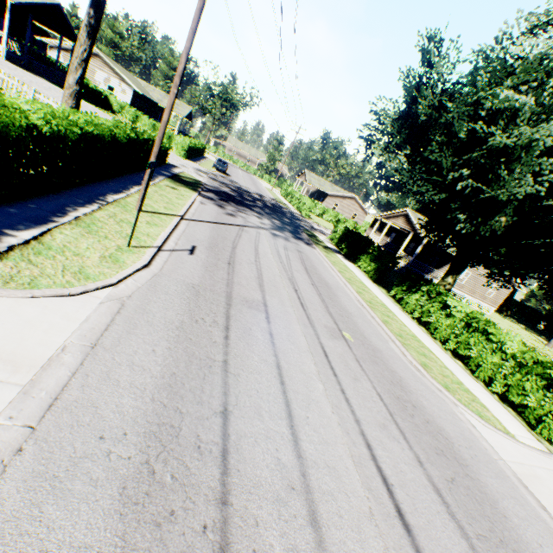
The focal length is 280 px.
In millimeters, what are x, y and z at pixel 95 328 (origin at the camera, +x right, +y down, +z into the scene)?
(-2915, 842, 4453)

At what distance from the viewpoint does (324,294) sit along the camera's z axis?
38.1ft

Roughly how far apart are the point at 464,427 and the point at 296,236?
52.6ft

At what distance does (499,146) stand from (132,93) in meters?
44.8

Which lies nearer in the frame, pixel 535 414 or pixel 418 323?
pixel 535 414

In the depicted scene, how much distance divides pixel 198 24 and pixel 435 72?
1114cm

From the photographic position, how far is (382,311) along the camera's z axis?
13000 millimetres

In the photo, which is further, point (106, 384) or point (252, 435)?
point (252, 435)

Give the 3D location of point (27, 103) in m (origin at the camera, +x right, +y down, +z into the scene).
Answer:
(-6.75, -4.69, 7.49)

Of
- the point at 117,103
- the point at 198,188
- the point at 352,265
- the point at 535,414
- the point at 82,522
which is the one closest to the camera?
the point at 82,522

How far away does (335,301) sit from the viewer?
11.5 metres

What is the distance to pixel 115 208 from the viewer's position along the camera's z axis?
29.8 feet

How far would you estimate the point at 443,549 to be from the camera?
12.7ft

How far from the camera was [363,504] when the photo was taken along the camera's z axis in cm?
391

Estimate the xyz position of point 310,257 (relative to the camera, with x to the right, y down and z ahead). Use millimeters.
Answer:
(2083, -1187, 16875)

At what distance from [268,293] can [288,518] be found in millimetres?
6159

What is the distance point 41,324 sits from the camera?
4.04m

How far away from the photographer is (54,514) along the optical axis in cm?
243

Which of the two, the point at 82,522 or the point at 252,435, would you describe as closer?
the point at 82,522

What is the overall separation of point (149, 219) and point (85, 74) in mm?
8160

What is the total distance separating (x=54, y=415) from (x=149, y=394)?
1057 millimetres

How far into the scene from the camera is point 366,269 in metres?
20.3

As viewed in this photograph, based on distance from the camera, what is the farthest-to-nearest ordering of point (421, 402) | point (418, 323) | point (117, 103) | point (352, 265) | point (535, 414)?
point (117, 103) → point (352, 265) → point (418, 323) → point (535, 414) → point (421, 402)
